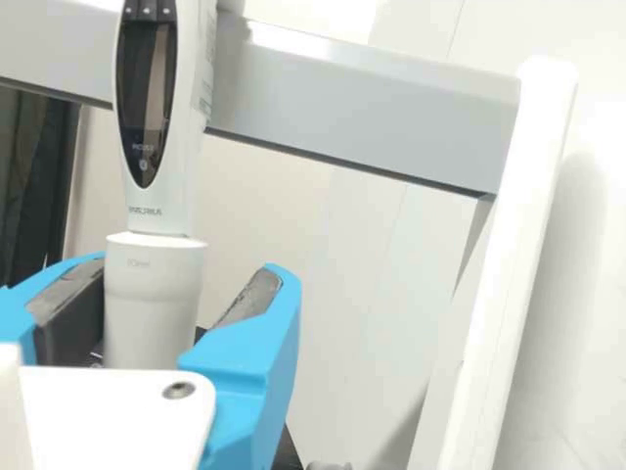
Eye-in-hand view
Compute the depth of point (242, 124) in camera coordinates. 7.3 in
What distance separates point (604, 158) from the camera? 7.5 in
Based on this photo, what's the distance between point (313, 127) and point (547, 448)? 7.0 in
Given point (493, 199) and point (229, 273), return the one closer to the camera. Point (493, 199)
From where this photo was taken, how far away is point (547, 448)? 7.7 in
How far away does point (504, 100) sit from the point where this was shot? 6.9 in
